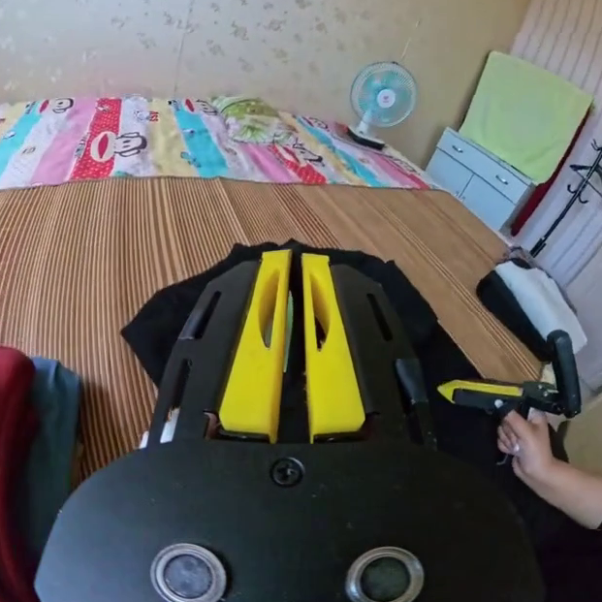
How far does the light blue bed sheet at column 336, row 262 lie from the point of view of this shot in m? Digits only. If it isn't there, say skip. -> skip
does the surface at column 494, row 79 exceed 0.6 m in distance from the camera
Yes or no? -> Yes.
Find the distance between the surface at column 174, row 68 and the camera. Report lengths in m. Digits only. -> 0.864
